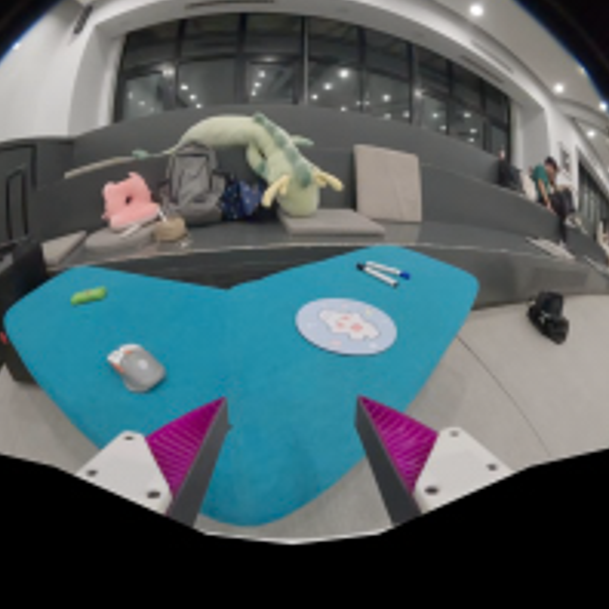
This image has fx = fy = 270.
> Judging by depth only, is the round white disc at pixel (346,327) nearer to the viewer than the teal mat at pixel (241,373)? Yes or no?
No
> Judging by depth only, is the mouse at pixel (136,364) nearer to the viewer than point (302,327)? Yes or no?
Yes
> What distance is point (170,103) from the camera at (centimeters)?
197.4 cm
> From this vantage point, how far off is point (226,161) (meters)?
1.255 m
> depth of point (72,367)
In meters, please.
0.347 m
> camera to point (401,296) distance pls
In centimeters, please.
65.8 cm
